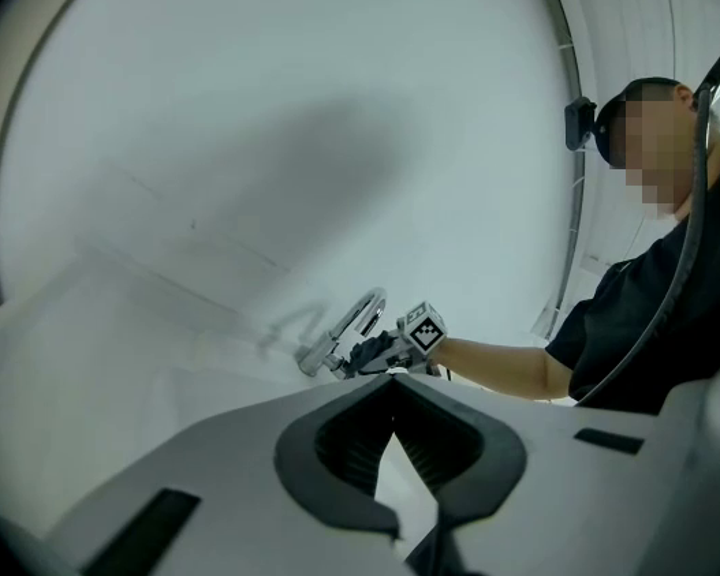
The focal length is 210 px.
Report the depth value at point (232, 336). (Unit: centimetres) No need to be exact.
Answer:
41
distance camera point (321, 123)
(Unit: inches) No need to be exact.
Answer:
12
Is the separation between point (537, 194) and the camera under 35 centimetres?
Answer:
no
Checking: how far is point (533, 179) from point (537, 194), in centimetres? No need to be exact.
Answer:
13
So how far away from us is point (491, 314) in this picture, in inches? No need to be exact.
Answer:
42
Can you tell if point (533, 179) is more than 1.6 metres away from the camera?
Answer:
no
